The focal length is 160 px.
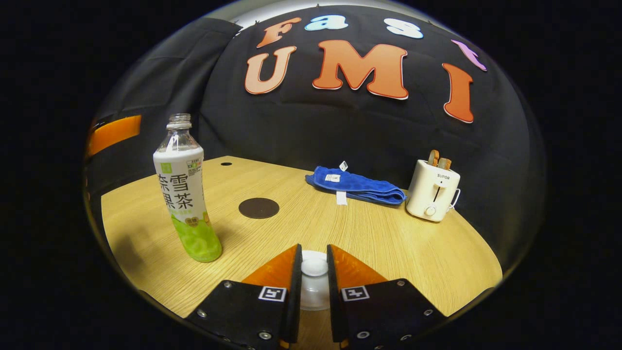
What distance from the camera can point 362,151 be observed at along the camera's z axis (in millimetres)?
563

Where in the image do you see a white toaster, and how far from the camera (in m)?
(432, 192), 0.312 m

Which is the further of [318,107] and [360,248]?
[318,107]

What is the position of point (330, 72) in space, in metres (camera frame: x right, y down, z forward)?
(0.071, -0.481, 0.480)

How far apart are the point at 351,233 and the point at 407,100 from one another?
53.2 cm

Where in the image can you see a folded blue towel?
(357, 187)

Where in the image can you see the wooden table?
[388,243]

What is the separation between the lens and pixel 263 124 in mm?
658

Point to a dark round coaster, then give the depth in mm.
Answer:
(259, 208), 337 mm

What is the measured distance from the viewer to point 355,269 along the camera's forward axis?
0.093 m

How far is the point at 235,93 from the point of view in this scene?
64.8 cm

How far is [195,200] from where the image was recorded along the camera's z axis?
12.7 cm

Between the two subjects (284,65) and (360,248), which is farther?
(284,65)

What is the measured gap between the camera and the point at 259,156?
0.733 metres

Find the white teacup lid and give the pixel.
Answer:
(314,291)

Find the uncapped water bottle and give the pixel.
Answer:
(184, 194)

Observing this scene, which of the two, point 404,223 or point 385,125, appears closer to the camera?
point 404,223

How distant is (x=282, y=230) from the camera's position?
0.900ft

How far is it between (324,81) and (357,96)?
0.494 feet

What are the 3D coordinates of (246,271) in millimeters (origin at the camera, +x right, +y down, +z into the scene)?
(-89, 143, 160)

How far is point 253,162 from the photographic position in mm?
719

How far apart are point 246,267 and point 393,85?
69.9 centimetres

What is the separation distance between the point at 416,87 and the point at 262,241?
69.6cm
